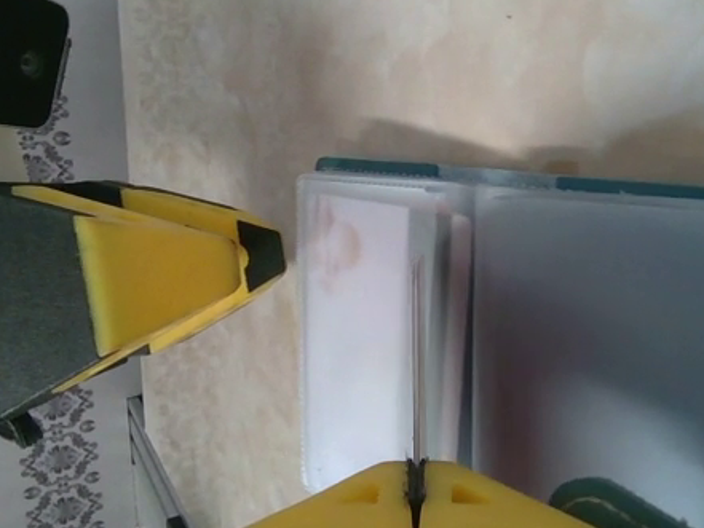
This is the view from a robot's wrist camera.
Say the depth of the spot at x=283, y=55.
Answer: Depth: 0.241 m.
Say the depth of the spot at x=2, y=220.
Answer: Depth: 0.165 m.
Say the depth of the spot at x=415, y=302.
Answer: Depth: 0.143 m.
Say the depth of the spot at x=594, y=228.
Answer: Depth: 0.108 m.
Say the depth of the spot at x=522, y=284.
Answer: Depth: 0.125 m.
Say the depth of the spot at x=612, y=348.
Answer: Depth: 0.107 m.
